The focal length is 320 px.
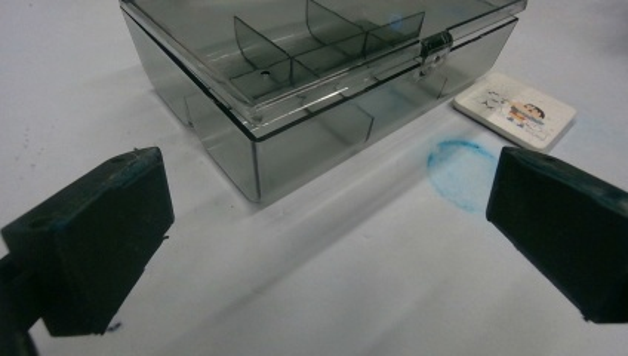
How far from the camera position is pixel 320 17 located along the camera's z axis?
229 millimetres

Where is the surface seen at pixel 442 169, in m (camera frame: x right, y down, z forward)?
(0.066, -0.004, 0.166)

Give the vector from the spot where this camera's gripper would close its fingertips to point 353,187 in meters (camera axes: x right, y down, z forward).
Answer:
(0.014, 0.009, 0.047)

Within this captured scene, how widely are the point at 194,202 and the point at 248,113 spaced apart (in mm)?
61

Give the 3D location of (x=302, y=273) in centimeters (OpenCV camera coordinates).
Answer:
(-0.4, 3.7, 12.5)

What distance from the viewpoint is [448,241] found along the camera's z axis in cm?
13.9

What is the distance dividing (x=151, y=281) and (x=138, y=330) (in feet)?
0.06

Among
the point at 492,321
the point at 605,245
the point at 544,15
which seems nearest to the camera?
the point at 605,245

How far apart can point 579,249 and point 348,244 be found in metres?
0.08

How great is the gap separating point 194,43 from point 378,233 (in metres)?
0.16

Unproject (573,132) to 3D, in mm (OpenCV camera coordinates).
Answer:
(157, -28, 193)

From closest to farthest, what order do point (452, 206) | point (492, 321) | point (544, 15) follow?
point (492, 321) → point (452, 206) → point (544, 15)

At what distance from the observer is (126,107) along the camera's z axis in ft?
0.59

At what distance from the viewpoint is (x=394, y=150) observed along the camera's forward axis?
0.17 m

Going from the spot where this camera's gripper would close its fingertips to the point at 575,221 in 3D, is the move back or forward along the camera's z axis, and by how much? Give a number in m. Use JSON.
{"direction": "back", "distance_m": 0.047}

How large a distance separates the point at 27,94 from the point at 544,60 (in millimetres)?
352

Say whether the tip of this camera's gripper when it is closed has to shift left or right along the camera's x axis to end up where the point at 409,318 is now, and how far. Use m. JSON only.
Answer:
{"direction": "right", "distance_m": 0.030}

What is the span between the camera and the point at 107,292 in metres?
0.06

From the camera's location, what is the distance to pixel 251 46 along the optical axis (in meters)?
0.20

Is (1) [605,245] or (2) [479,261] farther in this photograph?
(2) [479,261]

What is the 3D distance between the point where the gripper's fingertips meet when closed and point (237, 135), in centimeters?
3.4

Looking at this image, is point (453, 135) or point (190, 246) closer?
point (190, 246)

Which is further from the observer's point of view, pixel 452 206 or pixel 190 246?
pixel 452 206

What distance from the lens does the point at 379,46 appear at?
0.22 metres

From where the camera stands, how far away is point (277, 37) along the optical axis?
23.8 centimetres

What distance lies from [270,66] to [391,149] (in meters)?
0.09

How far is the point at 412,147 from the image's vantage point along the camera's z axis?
0.576ft
